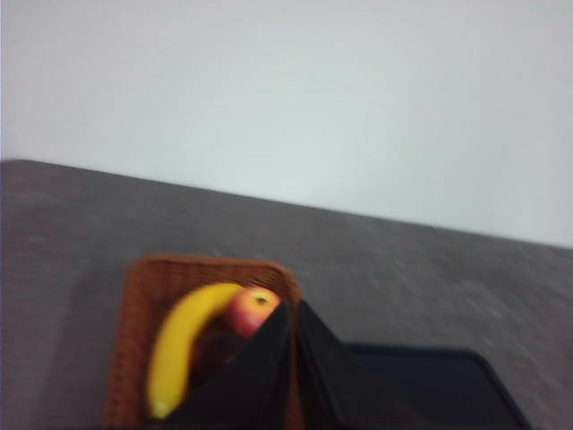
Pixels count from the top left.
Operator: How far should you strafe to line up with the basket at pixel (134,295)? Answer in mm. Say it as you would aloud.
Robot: Left: one hundred sixty-three millimetres
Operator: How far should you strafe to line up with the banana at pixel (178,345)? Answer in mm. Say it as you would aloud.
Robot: Left: one hundred eleven millimetres
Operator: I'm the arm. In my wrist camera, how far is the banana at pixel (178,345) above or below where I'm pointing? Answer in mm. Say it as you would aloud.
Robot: Down: one hundred eighty-four millimetres
